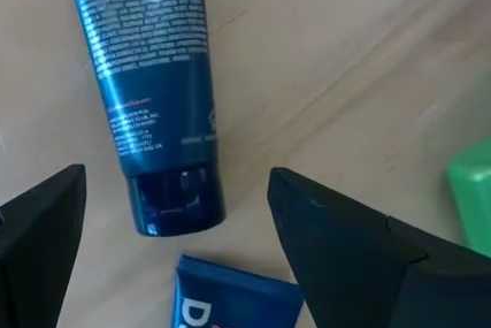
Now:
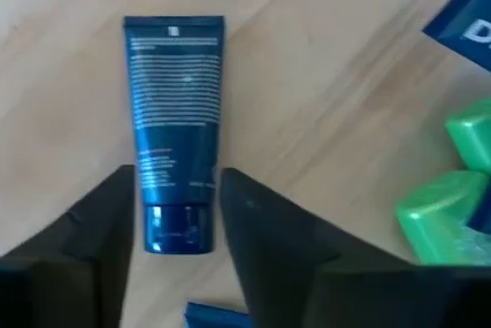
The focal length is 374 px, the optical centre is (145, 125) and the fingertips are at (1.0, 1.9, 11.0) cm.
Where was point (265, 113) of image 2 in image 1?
[300, 37]
